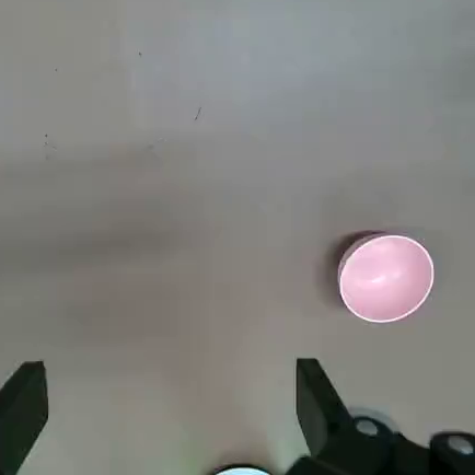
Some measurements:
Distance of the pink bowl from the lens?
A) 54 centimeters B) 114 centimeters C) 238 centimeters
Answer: A) 54 centimeters
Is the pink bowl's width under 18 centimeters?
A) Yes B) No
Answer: A) Yes
